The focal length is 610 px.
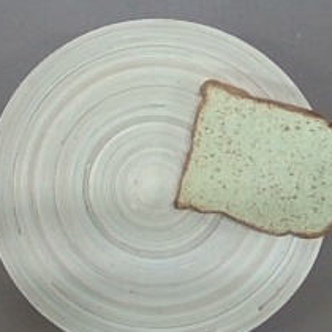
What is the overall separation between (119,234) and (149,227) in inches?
1.12

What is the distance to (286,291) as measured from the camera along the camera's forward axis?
551 millimetres

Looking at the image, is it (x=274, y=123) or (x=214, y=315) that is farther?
(x=214, y=315)

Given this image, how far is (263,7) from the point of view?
54.8 centimetres

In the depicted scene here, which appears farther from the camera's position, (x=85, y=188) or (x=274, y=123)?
(x=85, y=188)

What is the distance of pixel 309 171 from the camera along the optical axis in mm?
513

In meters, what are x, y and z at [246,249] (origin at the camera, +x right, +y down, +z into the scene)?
(0.071, 0.075, 0.560)

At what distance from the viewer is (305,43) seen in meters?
0.554

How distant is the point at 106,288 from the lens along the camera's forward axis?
56.3cm

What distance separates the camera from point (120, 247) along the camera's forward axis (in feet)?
1.854

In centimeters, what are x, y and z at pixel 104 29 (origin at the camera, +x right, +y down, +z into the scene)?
(-5.2, -11.5, 51.2)

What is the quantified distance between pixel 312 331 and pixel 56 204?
27.3cm

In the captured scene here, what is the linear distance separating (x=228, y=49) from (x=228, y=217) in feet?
0.475

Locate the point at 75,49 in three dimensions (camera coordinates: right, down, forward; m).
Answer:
(-0.077, -0.098, 0.514)

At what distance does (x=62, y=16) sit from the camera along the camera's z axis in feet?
1.785

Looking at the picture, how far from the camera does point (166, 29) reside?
51.4cm

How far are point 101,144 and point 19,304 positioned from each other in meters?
0.177

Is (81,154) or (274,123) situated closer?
(274,123)

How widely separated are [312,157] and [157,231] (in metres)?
0.155

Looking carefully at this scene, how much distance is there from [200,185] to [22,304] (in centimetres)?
20.9

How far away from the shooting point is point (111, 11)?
0.545 meters
